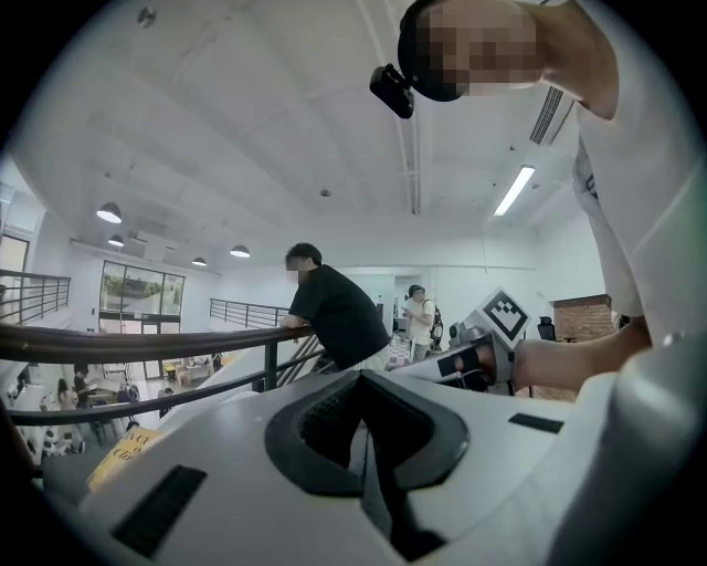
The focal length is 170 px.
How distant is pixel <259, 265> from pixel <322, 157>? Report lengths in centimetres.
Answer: Around 368.0 centimetres
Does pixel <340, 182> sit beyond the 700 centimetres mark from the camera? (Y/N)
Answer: N
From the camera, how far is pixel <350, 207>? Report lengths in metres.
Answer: Around 3.783 metres
